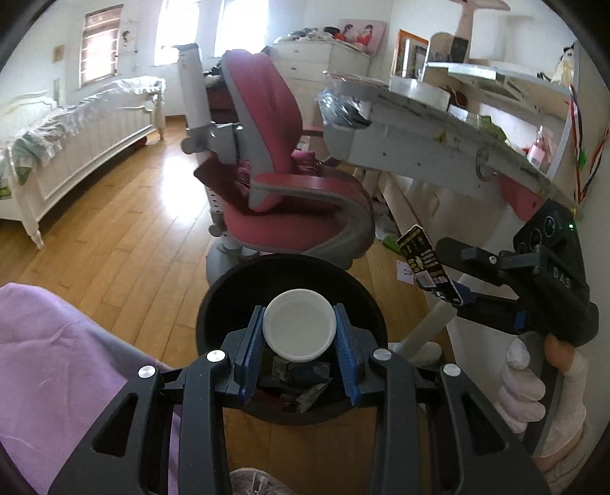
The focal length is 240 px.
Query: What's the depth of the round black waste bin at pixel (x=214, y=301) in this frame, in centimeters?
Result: Close to 32.6 cm.
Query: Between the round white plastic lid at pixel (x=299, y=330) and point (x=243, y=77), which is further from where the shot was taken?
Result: Point (x=243, y=77) sits farther back.
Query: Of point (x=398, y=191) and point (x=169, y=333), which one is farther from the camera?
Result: Point (x=398, y=191) sits farther back.
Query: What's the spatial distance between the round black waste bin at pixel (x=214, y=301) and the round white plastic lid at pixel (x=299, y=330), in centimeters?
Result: I'd say 25.0 cm.
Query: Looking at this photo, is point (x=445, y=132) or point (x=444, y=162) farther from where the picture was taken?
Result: Point (x=444, y=162), by depth.
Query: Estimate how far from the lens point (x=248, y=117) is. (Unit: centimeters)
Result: The camera is 37.1 cm from point (x=248, y=117).
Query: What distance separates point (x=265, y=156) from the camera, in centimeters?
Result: Roughly 41.8 cm.
